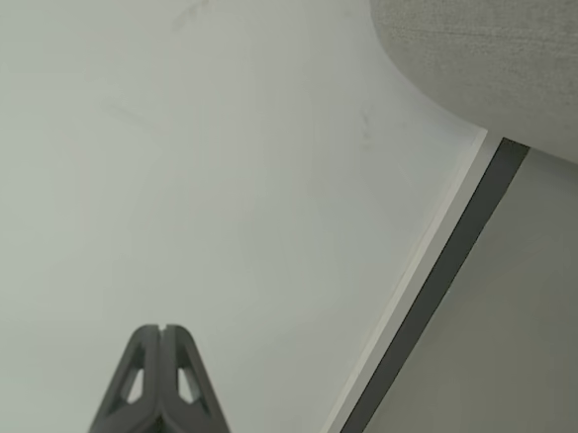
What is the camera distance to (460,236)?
0.681 m

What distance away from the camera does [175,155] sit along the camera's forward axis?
1.769ft

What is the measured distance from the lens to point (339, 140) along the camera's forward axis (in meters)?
0.593

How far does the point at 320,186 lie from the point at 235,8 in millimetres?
211

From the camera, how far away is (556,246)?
61.1cm

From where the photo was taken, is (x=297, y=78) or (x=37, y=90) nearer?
(x=37, y=90)

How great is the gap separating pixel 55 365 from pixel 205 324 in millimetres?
210

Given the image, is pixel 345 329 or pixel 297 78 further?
pixel 345 329

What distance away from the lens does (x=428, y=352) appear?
0.730 meters

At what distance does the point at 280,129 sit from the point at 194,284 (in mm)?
207

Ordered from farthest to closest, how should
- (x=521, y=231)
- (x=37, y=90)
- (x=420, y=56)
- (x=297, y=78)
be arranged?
(x=521, y=231) → (x=297, y=78) → (x=37, y=90) → (x=420, y=56)

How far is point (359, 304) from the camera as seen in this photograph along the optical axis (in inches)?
26.94

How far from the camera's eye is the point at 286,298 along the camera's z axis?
645 millimetres

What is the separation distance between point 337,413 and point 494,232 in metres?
0.333

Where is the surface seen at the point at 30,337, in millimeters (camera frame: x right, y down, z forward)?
(-327, 149, 551)

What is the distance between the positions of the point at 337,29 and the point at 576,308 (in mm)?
379

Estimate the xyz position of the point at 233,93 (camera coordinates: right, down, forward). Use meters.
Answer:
(-0.061, -0.128, 0.538)

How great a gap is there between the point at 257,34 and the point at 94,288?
0.333m

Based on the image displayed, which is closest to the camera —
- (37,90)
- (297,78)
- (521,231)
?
(37,90)

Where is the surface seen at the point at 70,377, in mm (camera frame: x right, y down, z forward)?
(-291, 213, 588)

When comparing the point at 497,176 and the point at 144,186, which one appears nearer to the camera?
the point at 144,186

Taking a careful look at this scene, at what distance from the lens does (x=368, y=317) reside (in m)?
0.696

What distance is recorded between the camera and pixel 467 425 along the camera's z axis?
2.085 feet
